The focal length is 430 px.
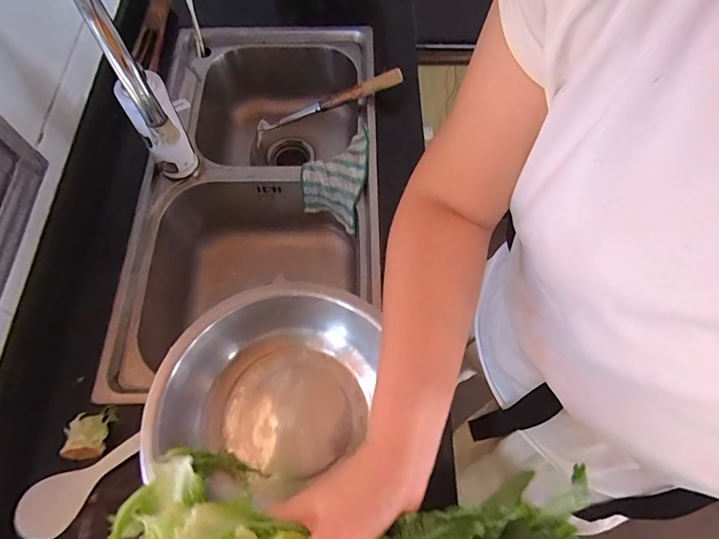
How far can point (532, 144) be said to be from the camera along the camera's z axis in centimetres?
29.0

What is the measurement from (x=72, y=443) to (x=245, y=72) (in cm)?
72.2

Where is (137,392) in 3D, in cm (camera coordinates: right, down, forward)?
(-31.6, 17.5, 61.1)

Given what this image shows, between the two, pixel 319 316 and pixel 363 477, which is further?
pixel 319 316

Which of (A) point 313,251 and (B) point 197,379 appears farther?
(A) point 313,251

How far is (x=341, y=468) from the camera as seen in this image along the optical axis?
0.299 metres

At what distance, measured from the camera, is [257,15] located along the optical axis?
3.350ft

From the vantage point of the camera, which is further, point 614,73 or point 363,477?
point 363,477

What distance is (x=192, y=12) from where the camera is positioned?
2.867 feet

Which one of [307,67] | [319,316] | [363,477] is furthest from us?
[307,67]

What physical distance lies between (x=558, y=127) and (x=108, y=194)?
29.04 inches

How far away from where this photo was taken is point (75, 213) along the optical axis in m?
0.702

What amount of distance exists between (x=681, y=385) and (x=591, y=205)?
0.113 m

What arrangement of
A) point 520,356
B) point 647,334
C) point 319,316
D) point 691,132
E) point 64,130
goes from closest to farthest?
point 691,132, point 647,334, point 520,356, point 319,316, point 64,130

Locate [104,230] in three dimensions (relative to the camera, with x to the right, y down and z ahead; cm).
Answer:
(-44.2, -6.7, 74.4)

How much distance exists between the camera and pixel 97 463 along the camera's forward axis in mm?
532

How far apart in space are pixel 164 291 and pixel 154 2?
1.938ft

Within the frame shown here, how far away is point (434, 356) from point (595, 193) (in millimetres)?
162

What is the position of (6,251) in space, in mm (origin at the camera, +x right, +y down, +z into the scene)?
(-461, -24, 561)

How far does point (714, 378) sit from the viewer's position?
0.723 feet

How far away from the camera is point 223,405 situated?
553 mm

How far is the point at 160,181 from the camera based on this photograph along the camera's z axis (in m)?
0.719

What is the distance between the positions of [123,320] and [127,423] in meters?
0.156
